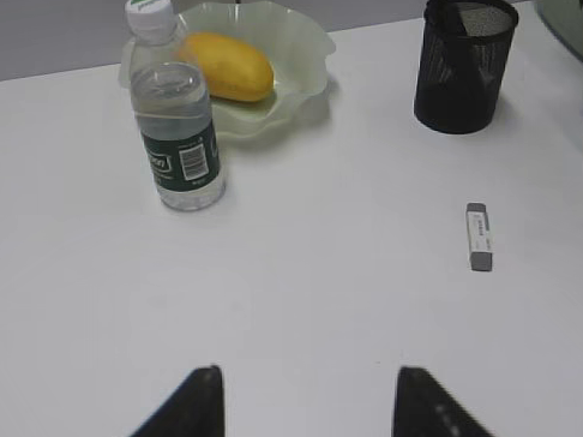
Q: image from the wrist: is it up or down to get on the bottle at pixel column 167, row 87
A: up
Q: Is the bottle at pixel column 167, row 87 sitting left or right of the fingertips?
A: left
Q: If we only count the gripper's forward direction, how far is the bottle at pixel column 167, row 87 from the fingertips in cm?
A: 32.9
